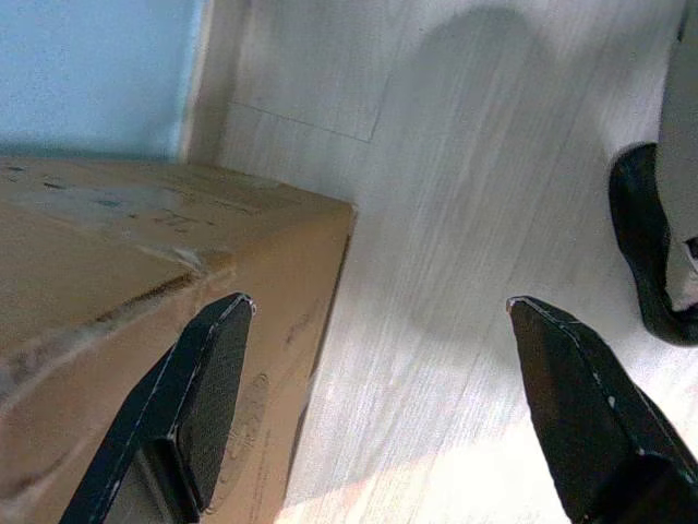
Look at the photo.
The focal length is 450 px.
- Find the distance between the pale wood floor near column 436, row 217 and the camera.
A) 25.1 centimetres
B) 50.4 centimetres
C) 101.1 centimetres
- B
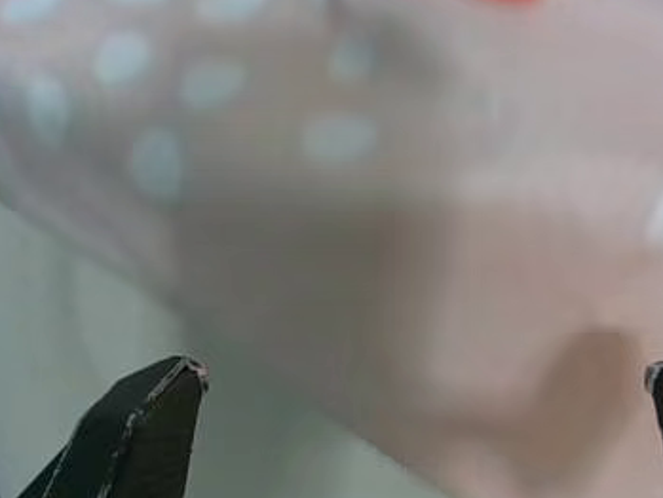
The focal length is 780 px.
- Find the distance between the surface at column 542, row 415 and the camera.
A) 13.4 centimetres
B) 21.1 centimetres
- A
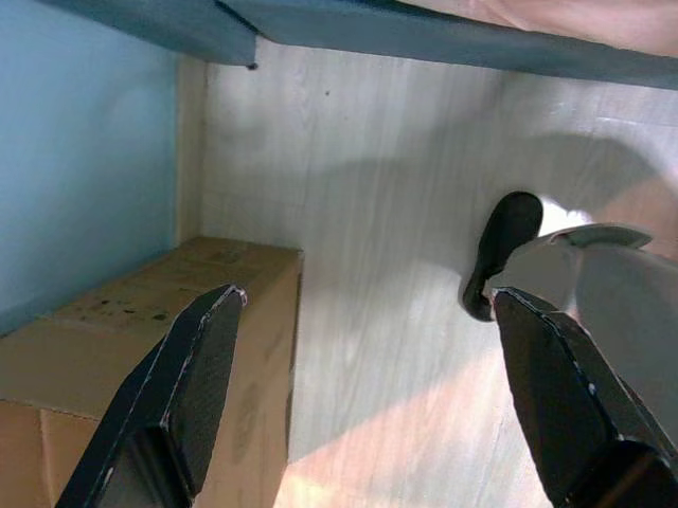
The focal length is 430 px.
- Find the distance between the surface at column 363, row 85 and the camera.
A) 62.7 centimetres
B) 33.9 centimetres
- A
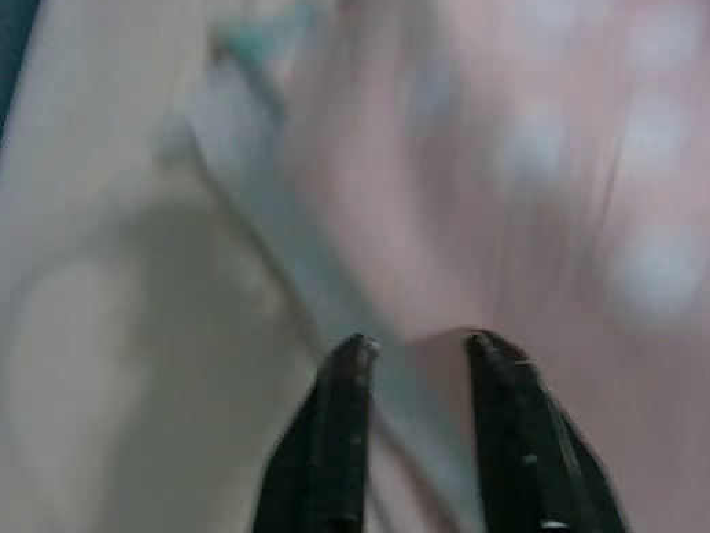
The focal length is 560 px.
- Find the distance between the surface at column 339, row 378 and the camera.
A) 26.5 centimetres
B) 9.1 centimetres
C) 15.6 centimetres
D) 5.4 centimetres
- B
